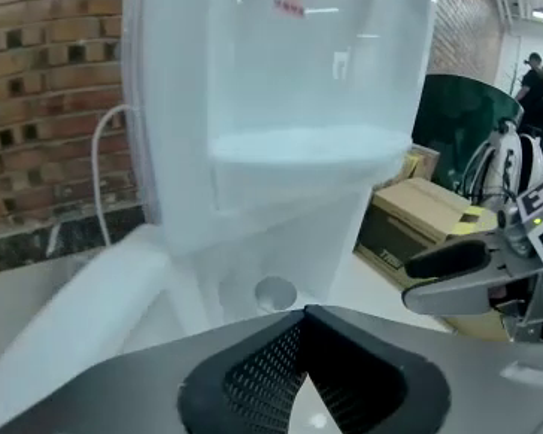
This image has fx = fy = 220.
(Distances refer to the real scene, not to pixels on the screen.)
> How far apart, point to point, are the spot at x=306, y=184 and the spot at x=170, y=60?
9.0 centimetres
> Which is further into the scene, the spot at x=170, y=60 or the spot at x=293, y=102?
the spot at x=293, y=102
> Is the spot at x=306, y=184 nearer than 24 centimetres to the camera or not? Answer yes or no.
yes
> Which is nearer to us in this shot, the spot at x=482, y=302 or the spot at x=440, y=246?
the spot at x=482, y=302
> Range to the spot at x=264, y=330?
8.8 centimetres
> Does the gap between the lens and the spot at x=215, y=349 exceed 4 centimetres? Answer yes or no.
yes
